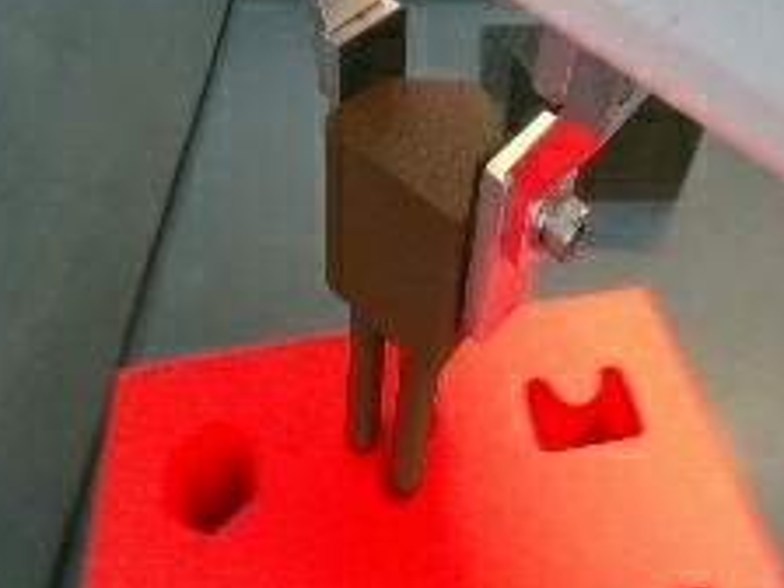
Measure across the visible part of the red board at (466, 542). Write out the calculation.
True size ≈ 23.3 cm
Edges: (92, 542), (768, 542)
Size in pixels = 768 - 92 = 676 px
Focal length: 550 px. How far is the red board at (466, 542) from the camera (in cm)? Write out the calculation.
Distance = focal length × true size / size in pixels = 550 × 23.3 / 676 = 19.0 cm
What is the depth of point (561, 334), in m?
0.232
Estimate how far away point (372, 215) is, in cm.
13.0
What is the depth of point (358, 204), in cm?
13.1
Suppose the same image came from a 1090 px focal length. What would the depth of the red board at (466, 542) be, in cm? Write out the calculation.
Distance = focal length × true size / size in pixels = 1090 × 23.3 / 676 = 37.6 cm
